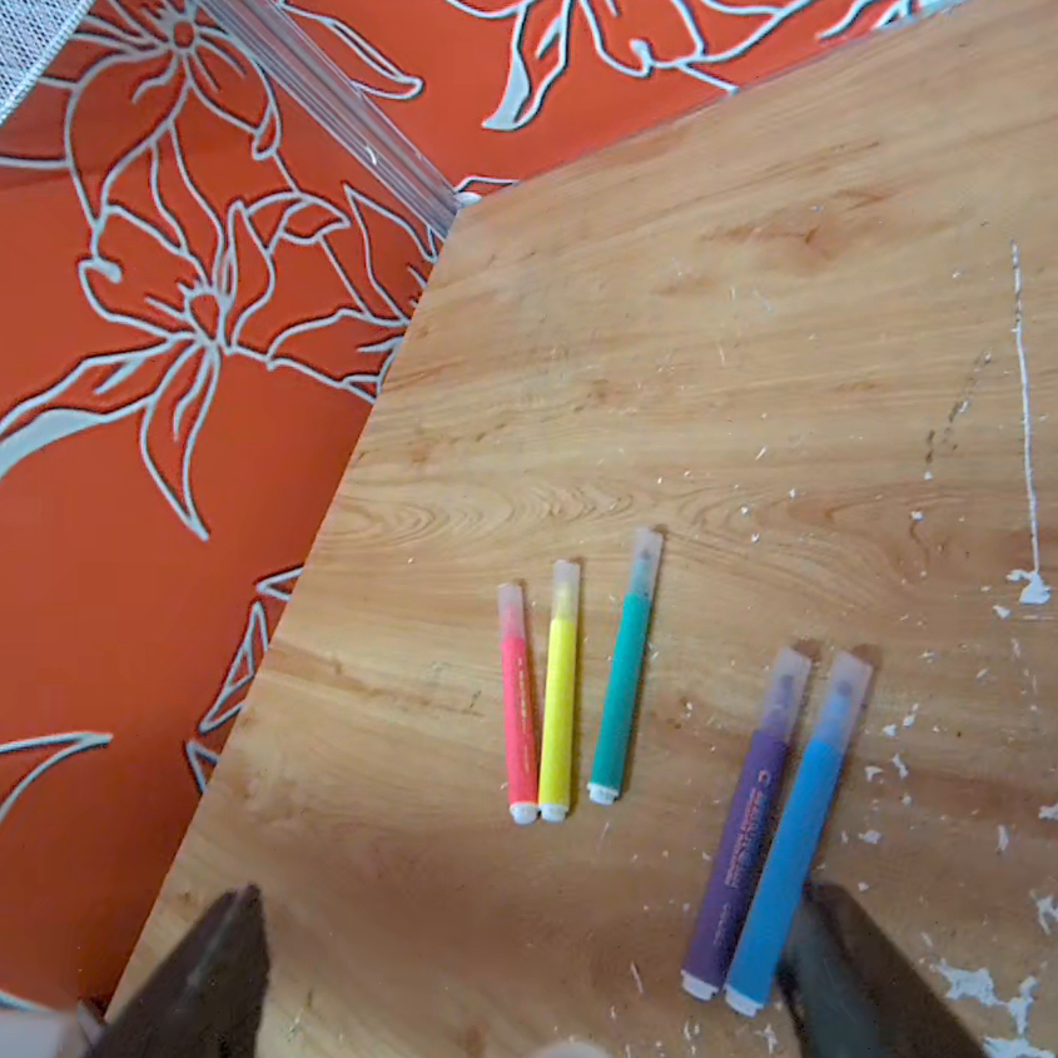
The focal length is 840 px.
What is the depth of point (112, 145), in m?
0.690
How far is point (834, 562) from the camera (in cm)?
39.2
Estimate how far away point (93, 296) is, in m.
0.673
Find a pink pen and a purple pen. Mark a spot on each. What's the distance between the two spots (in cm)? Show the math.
Pink pen: pixel (512, 590), depth ≈ 52.0 cm
Purple pen: pixel (771, 746), depth ≈ 35.8 cm
Difference across the image ≈ 11.9 cm
Depth difference = 52.0 - 35.8 = 16.2 cm
Distance = √(difference across the image² + depth difference²) = √(11.9² + 16.2²) = 20.1 cm
